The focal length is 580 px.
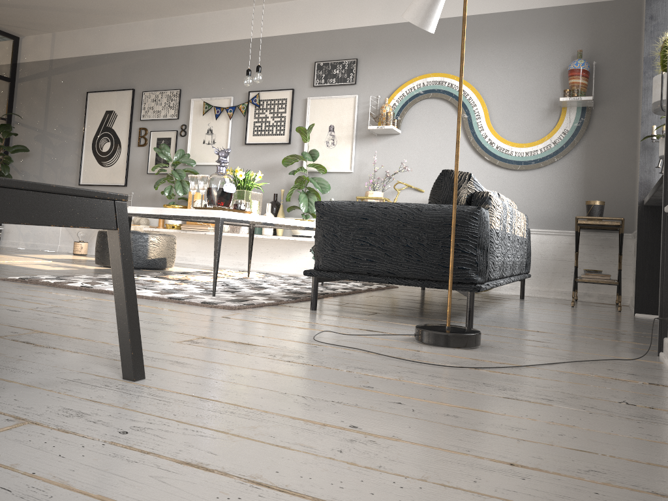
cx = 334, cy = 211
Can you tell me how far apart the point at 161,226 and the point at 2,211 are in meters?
5.63

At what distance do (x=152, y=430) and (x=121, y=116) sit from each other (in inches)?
270

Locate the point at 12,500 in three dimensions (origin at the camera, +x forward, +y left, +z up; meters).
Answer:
(0.77, 0.43, -0.39)

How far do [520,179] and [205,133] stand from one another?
3.59m

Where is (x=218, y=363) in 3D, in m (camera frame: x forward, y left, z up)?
(1.66, 0.33, -0.44)

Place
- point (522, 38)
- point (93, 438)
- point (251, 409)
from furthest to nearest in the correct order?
point (522, 38)
point (251, 409)
point (93, 438)

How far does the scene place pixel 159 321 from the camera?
7.72 feet

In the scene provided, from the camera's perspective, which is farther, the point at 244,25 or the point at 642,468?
the point at 244,25

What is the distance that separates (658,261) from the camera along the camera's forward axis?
388cm

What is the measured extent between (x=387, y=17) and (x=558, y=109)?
196cm

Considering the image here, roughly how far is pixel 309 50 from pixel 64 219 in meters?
5.30

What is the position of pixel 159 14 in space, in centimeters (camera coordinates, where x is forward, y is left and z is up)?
(704, 213, 240)

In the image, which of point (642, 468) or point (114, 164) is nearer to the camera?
point (642, 468)

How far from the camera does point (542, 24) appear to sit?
17.3 feet

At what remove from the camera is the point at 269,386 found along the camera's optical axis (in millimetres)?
1447

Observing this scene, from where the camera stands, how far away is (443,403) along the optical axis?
1391 millimetres

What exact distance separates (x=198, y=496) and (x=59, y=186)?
0.76 metres

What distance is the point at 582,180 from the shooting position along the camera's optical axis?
5020mm

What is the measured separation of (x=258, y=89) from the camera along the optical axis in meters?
6.50

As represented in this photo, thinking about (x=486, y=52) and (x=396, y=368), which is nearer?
(x=396, y=368)

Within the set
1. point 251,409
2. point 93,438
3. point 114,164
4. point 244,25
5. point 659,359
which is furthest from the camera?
point 114,164

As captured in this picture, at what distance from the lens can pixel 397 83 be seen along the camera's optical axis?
19.1ft

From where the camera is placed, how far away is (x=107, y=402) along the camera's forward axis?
4.02 ft
